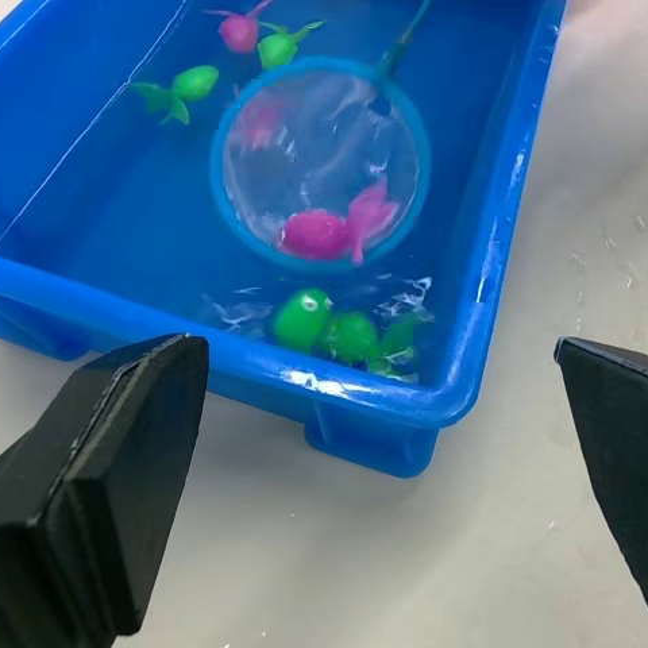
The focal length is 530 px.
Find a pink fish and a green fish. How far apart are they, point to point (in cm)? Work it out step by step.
Pink fish: pixel (331, 230), depth ≈ 18.8 cm
Green fish: pixel (303, 317), depth ≈ 18.9 cm
Offset across the image ≈ 3.3 cm
Depth offset = 18.9 − 18.8 = 0.1 cm
Distance = √(offset across the image² + depth offset²) = √(3.3² + 0.1²) = 3.3 cm
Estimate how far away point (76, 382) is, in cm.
7.0
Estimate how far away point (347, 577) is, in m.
0.176
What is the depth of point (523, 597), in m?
0.171
